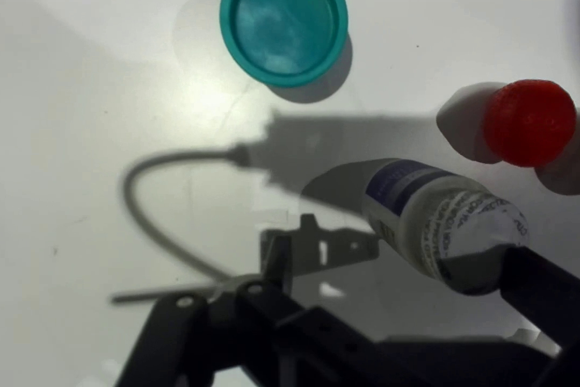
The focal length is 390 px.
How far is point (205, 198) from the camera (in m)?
0.220
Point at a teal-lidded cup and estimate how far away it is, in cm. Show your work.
Pixel: (285, 37)
Edges: (224, 44), (345, 44)
Size in the image = 345 - 224 = 121 px
True size ≈ 4.8 cm
Distance from the camera = focal length · true size / size in the image = 390 · 4.8 / 121 = 15.5 cm
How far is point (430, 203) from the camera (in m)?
0.152
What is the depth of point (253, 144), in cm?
21.7
